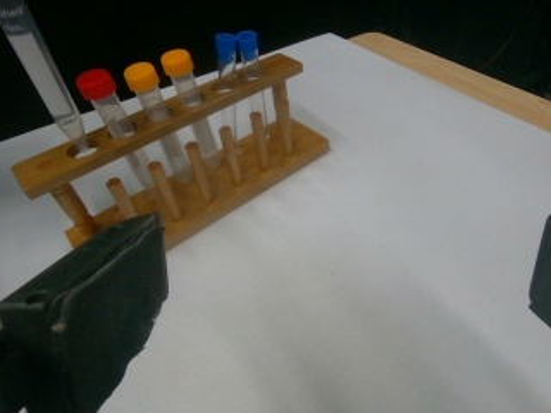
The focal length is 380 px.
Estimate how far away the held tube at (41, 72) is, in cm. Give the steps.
Actual span ≈ 1.6 cm
Edges: (31, 79), (55, 65)
Span in pixels = √((55 − 31)² + (79 − 65)²) = 28 px
Depth = focal length × actual span ÷ span in pixels = 380 × 1.6 ÷ 28 = 21.7 cm
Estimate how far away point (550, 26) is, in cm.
138.8
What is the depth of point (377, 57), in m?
0.54
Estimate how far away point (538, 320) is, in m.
0.24
